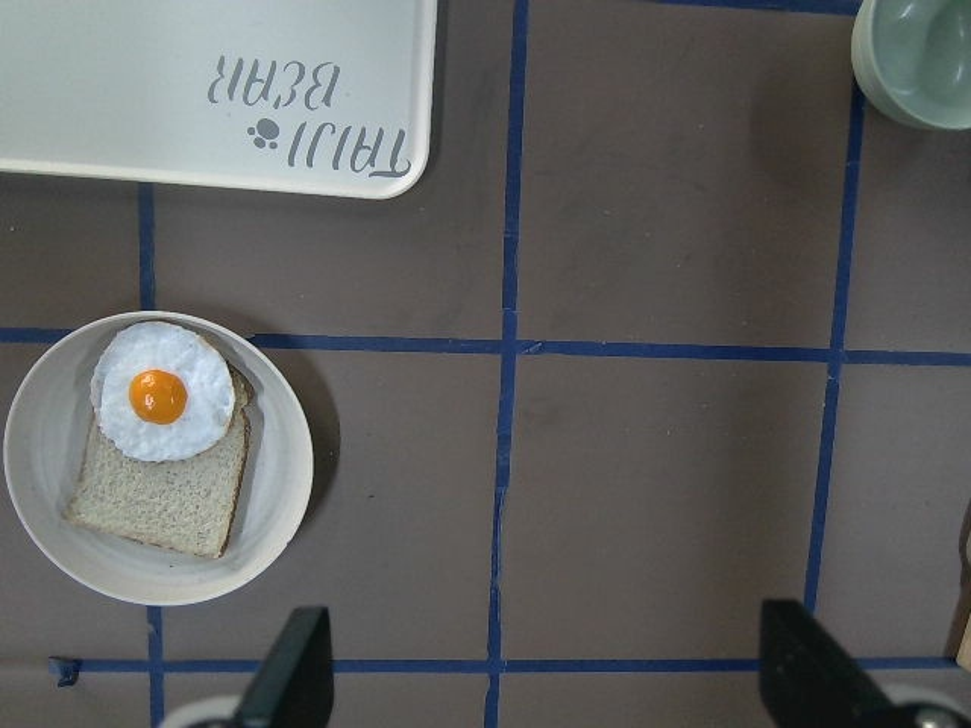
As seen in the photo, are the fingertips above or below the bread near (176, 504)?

below

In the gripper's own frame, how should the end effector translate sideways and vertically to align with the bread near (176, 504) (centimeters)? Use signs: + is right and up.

(-22.3, -7.1)

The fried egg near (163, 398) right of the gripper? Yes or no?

no

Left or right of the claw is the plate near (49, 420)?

left

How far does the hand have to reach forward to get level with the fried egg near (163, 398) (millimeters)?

291

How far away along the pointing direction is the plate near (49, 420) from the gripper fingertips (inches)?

12.0

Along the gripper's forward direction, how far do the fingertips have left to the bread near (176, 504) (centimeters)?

30.7

